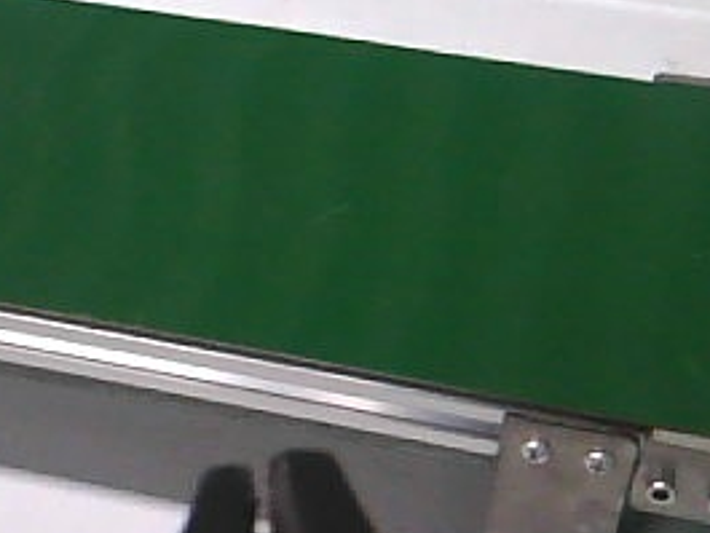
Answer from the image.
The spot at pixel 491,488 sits 0.36 m from the camera.
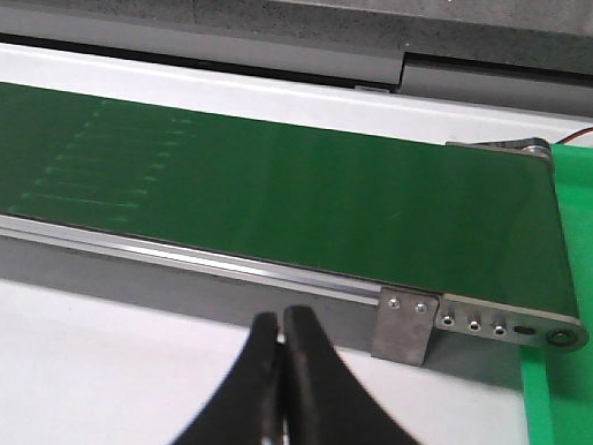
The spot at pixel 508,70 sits 0.59 m from the camera.
